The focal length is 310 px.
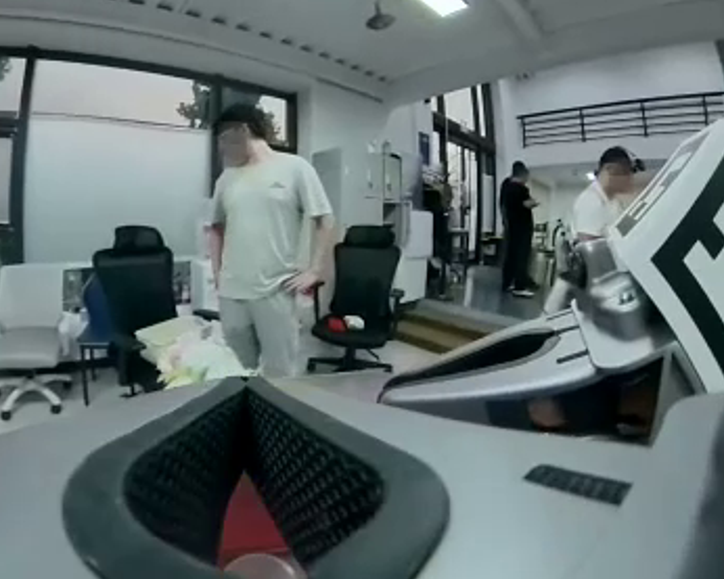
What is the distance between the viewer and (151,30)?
1471 mm

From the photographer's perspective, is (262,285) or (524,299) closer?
(262,285)

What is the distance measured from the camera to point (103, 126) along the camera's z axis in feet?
5.483

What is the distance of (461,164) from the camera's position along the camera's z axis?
4.875 metres

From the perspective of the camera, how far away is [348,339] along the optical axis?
2082 millimetres

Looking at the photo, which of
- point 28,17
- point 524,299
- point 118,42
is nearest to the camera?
point 28,17

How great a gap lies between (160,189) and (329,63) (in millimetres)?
2165

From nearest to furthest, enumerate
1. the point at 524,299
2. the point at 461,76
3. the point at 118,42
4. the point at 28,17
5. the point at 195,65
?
1. the point at 28,17
2. the point at 118,42
3. the point at 195,65
4. the point at 461,76
5. the point at 524,299

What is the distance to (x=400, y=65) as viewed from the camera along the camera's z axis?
305.9 centimetres

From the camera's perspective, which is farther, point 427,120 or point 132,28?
point 427,120

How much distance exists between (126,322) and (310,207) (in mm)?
1120

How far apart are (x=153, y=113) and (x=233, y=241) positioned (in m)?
1.789

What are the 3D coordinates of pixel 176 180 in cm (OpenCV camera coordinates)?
(-152.8, -91.0, 224.6)

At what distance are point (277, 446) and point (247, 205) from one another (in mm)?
1296

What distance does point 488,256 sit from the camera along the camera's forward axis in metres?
6.176

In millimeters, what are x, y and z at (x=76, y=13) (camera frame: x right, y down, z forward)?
(-1788, -1894, 1026)

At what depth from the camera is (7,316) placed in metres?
1.175

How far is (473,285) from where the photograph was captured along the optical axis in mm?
4695

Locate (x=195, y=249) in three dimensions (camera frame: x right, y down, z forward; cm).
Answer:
(-144.1, -32.2, 251.3)

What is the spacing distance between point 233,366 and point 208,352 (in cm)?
4.2

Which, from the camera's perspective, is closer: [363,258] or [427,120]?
[363,258]

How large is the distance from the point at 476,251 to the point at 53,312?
6002 mm

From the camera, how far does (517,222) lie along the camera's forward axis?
4.036 metres
